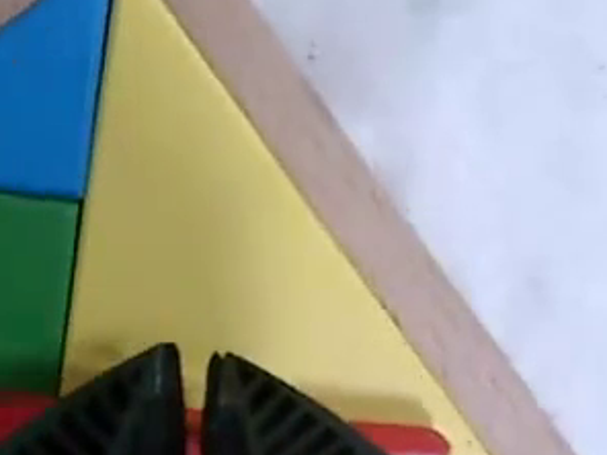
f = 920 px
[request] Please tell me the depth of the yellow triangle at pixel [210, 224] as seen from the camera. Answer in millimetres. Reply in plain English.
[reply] The distance from the camera to the yellow triangle at pixel [210, 224] is 129 mm.
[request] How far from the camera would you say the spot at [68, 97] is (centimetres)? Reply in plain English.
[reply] The camera is separated from the spot at [68, 97] by 12.3 cm.
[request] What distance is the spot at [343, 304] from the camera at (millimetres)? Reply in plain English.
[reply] The distance from the camera to the spot at [343, 304] is 133 mm.
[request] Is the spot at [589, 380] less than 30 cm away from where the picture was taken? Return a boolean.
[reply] True
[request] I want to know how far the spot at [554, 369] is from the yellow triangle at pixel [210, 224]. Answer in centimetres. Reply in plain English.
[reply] The actual distance between the spot at [554, 369] and the yellow triangle at pixel [210, 224] is close to 5.9 cm.
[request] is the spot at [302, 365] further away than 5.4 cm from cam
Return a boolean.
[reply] True
